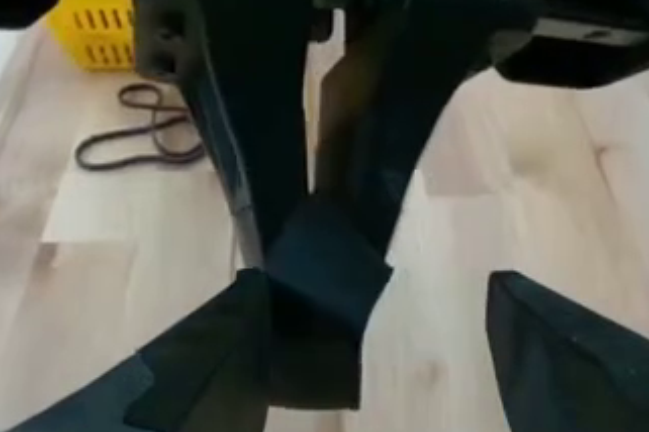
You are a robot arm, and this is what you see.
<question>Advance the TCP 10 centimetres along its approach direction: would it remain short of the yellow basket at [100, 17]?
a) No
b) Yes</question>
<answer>b</answer>
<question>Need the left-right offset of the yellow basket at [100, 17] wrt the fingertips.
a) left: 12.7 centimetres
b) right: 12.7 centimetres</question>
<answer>a</answer>
